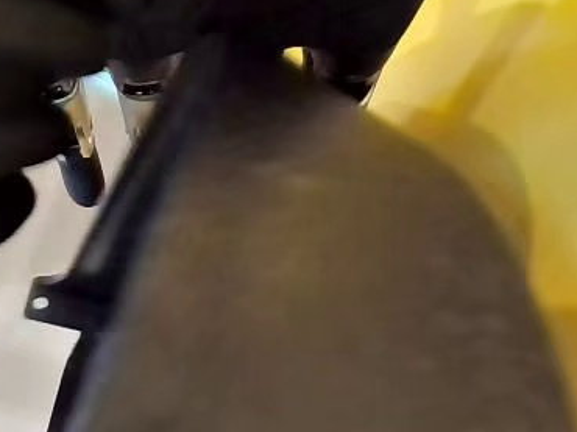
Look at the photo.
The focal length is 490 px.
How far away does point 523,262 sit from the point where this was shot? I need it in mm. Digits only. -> 137
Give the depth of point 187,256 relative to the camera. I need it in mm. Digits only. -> 78
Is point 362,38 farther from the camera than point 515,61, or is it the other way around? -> point 515,61
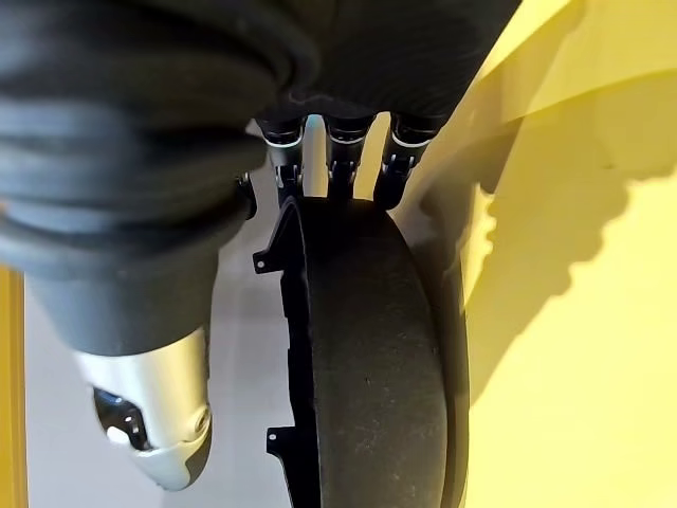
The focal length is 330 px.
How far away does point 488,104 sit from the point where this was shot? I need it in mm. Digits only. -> 146
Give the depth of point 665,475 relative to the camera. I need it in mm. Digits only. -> 82
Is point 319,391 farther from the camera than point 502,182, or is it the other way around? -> point 502,182
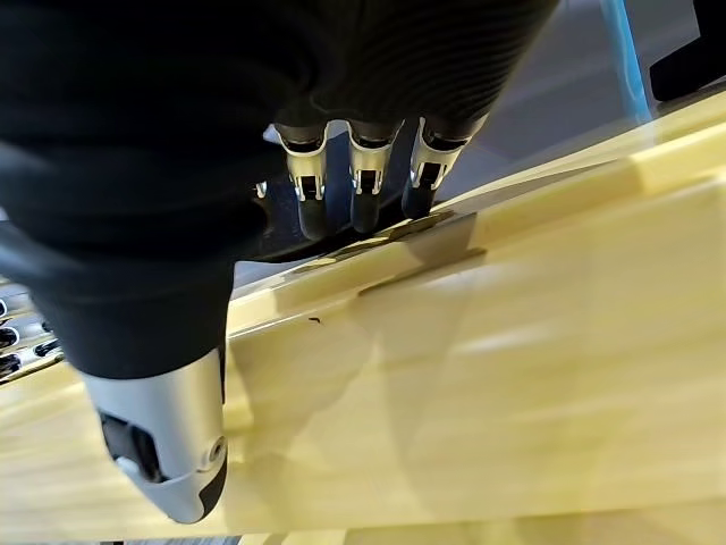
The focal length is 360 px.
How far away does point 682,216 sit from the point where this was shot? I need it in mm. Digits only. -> 77
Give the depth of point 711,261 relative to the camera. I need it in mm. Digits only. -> 77
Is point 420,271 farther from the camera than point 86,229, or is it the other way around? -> point 420,271
